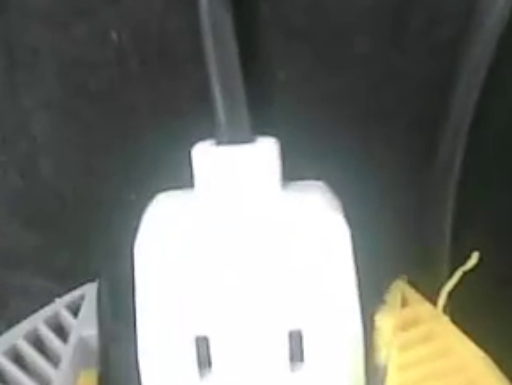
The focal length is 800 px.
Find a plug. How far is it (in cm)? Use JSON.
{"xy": [248, 285], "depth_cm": 10.0}
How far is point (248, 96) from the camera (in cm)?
11.5
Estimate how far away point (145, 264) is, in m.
0.101
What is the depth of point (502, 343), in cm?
12.4
